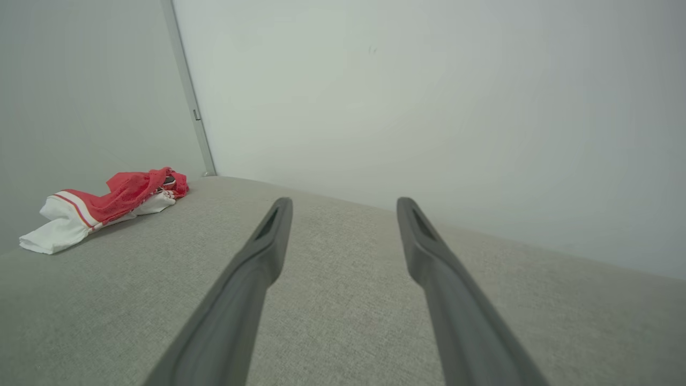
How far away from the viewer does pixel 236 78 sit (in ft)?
2.452

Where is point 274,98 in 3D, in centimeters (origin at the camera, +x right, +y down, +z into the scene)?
(-18.1, -24.9, 70.3)

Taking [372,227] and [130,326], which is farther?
[372,227]

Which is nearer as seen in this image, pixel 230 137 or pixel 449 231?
pixel 449 231

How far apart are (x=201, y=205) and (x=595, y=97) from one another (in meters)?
0.658

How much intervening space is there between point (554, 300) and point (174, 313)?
361mm

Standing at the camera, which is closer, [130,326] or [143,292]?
[130,326]

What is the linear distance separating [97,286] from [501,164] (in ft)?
2.046

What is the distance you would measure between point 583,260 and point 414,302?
0.780ft

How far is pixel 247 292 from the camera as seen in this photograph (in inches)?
2.77

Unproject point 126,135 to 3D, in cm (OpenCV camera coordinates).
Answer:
(-61.0, -15.7, 72.0)

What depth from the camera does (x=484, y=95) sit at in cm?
45.3

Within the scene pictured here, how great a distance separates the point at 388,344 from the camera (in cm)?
20.4

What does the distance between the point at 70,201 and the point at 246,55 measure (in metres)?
0.517

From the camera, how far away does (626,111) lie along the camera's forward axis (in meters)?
0.362

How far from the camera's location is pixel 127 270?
0.982 feet

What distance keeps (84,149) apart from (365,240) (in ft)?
2.554

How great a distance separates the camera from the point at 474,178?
0.511m

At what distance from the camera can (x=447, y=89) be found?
48.1 centimetres

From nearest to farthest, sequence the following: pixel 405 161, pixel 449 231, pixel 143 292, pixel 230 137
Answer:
pixel 143 292, pixel 449 231, pixel 405 161, pixel 230 137

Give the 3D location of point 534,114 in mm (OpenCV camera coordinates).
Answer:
(322, -127, 425)

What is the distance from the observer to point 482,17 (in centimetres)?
41.5

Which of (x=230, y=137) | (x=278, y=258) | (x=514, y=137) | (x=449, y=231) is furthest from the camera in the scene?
(x=230, y=137)
